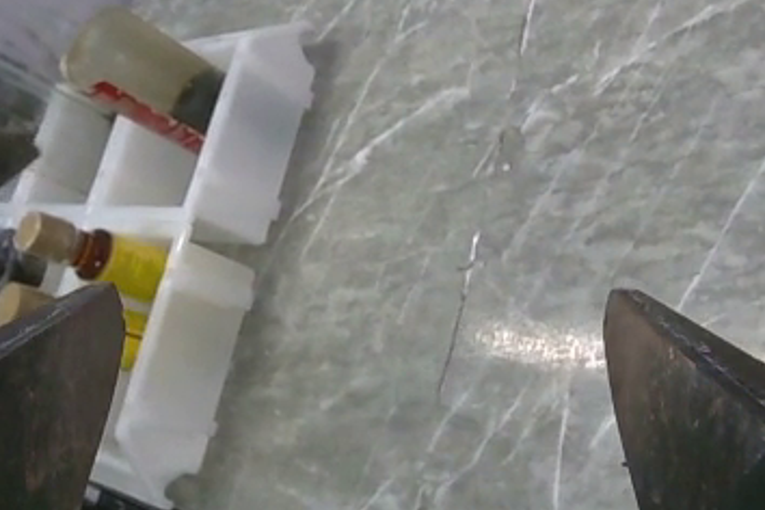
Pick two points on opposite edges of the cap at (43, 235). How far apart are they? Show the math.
Actual span: about 3.8 cm
Edges: (17, 227), (77, 247)
Span in pixels = sqrt((77 - 17)^2 + (247 - 227)^2) = 63 px
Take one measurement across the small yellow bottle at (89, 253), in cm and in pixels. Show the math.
Actual span: about 9.5 cm
Edges: (19, 230), (160, 277)
Span in pixels = sqrt((160 - 19)^2 + (277 - 230)^2) = 149 px
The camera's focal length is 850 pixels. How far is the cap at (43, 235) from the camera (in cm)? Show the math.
Distance from the camera = focal length * actual span / span in pixels = 850 * 3.8 / 63 = 51.3 cm
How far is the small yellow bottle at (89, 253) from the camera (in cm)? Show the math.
Distance from the camera = focal length * actual span / span in pixels = 850 * 9.5 / 149 = 54.2 cm
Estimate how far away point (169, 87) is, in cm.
62.7
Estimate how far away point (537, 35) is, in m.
0.539
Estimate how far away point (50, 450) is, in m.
0.120
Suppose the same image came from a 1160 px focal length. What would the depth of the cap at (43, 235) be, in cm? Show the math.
Distance from the camera = focal length * actual span / span in pixels = 1160 * 3.8 / 63 = 70.0 cm
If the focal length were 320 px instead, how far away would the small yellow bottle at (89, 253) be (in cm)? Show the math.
Distance from the camera = focal length * actual span / span in pixels = 320 * 9.5 / 149 = 20.4 cm
